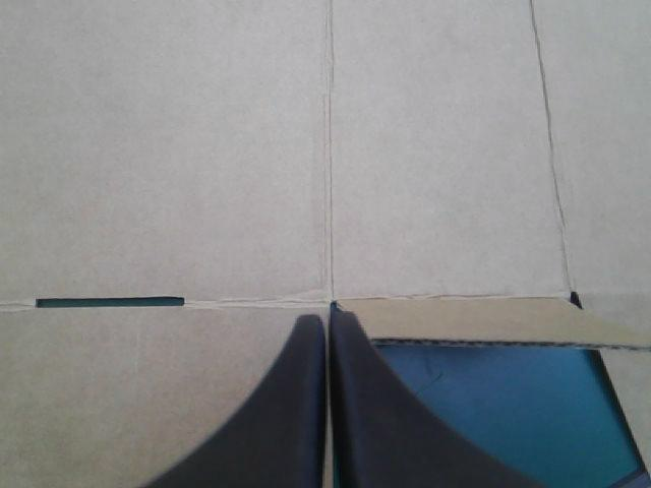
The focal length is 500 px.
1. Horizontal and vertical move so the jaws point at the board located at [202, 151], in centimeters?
Left by 5.7 centimeters, up by 1.6 centimeters
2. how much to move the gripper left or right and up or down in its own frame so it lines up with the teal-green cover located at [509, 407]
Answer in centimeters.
Right by 7.5 centimeters, down by 7.2 centimeters
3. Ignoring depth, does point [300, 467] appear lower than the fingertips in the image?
Yes
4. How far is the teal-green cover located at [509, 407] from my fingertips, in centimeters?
12.2 centimeters
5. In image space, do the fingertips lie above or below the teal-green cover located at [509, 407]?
Above
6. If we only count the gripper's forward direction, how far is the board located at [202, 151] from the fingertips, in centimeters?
13.7 centimeters
